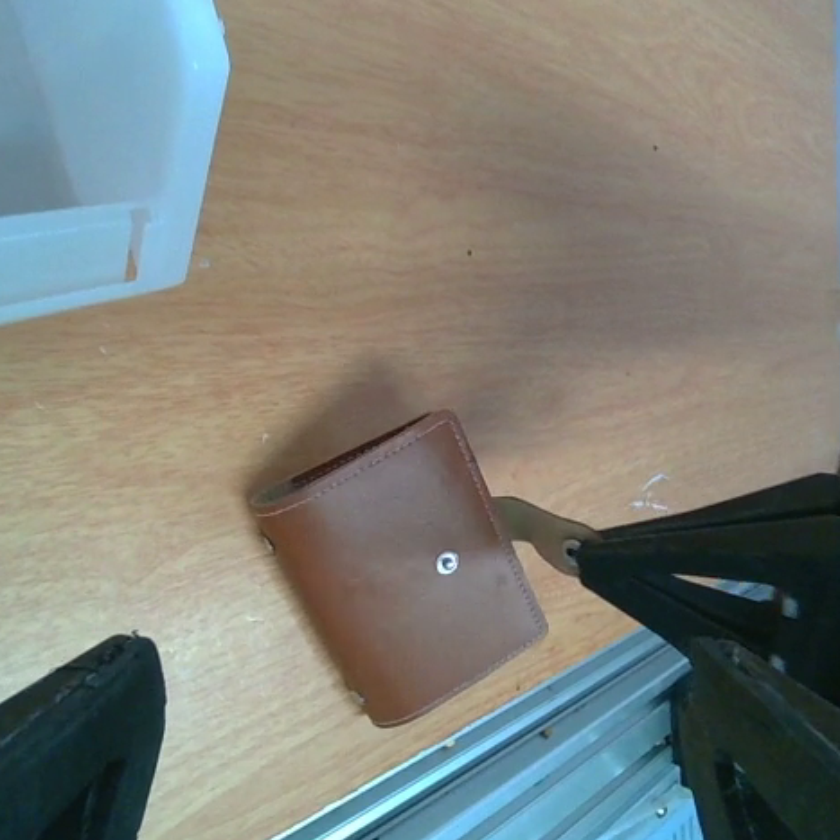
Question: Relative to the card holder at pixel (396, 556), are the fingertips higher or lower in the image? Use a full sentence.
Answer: The fingertips are lower in the image.

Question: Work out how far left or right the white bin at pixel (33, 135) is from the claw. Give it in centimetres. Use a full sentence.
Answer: Taken left-right from the claw, the white bin at pixel (33, 135) is located 10.8 centimetres left.

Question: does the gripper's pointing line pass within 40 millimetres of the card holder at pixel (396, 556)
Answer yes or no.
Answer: no

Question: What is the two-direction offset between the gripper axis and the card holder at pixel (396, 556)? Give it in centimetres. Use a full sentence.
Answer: The in-plane displacement from the gripper axis to the card holder at pixel (396, 556) amounts to 1.0 centimetres left and 7.4 centimetres down.

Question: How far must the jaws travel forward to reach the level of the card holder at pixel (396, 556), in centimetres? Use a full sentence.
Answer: In the pointing direction, the distance still to close between the jaws and the card holder at pixel (396, 556) is 12.7 centimetres.

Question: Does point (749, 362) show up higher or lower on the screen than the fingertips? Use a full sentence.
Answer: In the picture, point (749, 362) appears higher than the fingertips.

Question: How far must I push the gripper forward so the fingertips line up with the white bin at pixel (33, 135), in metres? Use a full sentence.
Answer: The approach depth from the fingertips to the white bin at pixel (33, 135) is about 0.134 metres.

